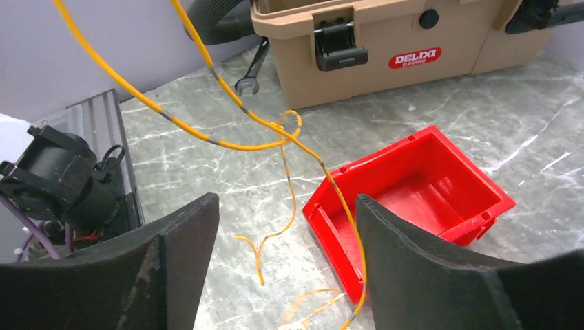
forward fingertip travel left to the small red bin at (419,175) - 16.1cm
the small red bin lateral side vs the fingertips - Right
